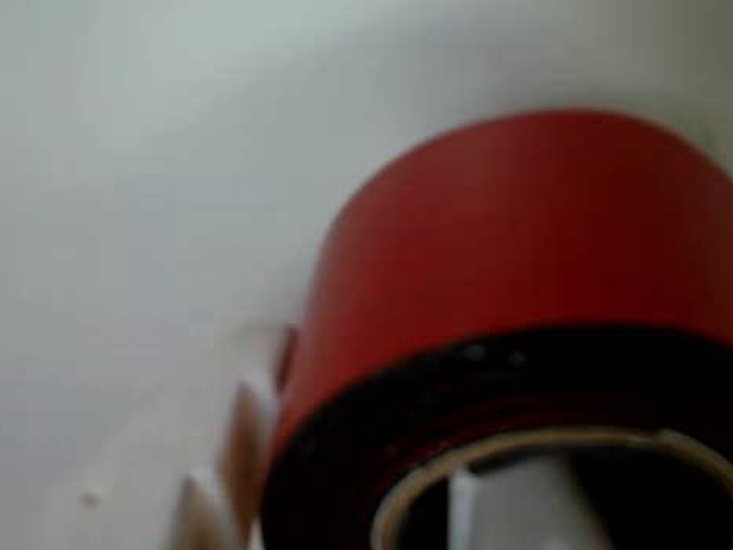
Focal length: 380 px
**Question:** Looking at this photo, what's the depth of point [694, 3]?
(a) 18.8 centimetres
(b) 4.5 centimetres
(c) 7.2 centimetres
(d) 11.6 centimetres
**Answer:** c

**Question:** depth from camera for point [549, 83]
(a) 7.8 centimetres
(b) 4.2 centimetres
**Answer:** a

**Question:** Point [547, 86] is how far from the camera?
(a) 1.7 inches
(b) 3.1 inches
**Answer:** b

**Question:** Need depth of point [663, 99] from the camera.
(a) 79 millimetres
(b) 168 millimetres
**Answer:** a

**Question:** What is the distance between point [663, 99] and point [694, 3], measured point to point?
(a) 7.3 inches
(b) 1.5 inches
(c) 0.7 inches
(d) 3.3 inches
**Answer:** c

